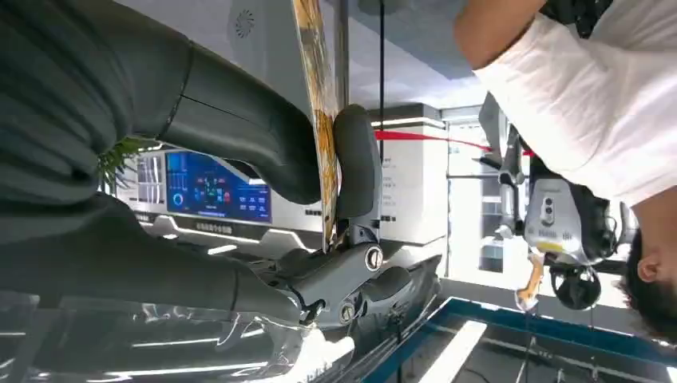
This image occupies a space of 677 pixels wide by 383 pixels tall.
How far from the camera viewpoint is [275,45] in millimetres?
1144

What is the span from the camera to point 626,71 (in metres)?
0.52

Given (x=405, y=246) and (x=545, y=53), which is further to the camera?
(x=405, y=246)

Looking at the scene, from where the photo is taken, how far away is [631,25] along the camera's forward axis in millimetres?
550

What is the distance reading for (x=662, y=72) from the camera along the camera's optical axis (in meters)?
0.50

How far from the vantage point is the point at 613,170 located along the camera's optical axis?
0.57 metres

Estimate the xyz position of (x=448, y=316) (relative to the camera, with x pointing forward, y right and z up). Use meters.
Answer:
(4.071, 1.289, -1.452)

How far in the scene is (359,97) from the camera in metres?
4.81

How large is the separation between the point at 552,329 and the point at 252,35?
13.149 feet

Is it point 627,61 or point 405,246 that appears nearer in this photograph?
point 627,61

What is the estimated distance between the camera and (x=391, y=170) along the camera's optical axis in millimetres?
5617

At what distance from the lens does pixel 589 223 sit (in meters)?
1.49

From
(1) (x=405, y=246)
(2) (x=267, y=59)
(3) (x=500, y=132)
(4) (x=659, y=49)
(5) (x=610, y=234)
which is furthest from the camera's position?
(1) (x=405, y=246)

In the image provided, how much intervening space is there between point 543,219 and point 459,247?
4.62 m

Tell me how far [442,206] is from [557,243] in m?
4.41

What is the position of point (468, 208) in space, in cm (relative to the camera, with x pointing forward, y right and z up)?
(598.4, 223.7, -25.9)

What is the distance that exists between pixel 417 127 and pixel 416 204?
121.5 centimetres

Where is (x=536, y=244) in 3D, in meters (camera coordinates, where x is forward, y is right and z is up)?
(1.642, 0.945, -0.243)

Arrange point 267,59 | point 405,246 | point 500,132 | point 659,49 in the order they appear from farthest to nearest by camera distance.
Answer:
point 405,246 → point 500,132 → point 267,59 → point 659,49

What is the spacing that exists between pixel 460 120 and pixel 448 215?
1.66 m

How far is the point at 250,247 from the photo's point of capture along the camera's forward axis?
7.19 meters

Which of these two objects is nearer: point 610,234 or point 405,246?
point 610,234

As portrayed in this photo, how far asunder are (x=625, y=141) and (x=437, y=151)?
17.700 ft
